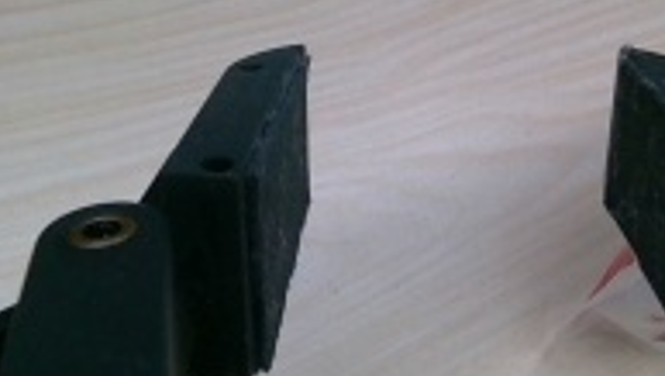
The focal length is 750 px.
By my estimate, the spot at [149, 25] is 0.285m from the camera.
By my estimate, the spot at [377, 288] is 0.243m from the camera.
By my estimate, the spot at [425, 74] is 0.290m from the camera.
By my estimate, the spot at [663, 215] is 0.093m from the camera.
By my estimate, the spot at [5, 39] is 0.275m from the camera.
By my estimate, the spot at [439, 8] is 0.308m from the camera.
